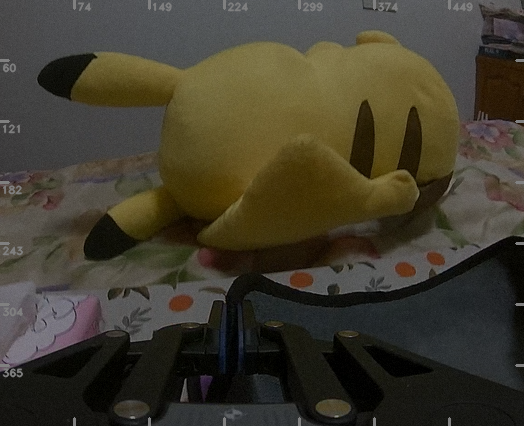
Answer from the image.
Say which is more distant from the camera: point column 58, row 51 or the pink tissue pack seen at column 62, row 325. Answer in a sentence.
As for point column 58, row 51 and the pink tissue pack seen at column 62, row 325, the farther away is point column 58, row 51.
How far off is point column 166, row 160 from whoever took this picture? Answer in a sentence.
The range from the camera to point column 166, row 160 is 35.6 cm.
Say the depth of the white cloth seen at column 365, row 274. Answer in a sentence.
From the lens, the white cloth seen at column 365, row 274 is about 29.9 cm away.
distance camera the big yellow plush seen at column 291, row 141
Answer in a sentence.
Along the camera's viewing axis, the big yellow plush seen at column 291, row 141 is 26.3 cm out.
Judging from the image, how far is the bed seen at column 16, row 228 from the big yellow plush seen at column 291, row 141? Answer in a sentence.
The straight-line distance between the bed seen at column 16, row 228 and the big yellow plush seen at column 291, row 141 is 43.1 cm.
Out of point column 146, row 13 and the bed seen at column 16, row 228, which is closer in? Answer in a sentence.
Measured from the camera, the closer of point column 146, row 13 and the bed seen at column 16, row 228 is the bed seen at column 16, row 228.
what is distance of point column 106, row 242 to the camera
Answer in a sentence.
The depth of point column 106, row 242 is 37.2 cm.
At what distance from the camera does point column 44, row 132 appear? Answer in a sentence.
The estimated depth of point column 44, row 132 from the camera is 127.0 cm.
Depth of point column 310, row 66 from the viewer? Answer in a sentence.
The camera is separated from point column 310, row 66 by 37.6 cm.
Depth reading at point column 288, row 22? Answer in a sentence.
The image puts point column 288, row 22 at a depth of 125.9 cm.
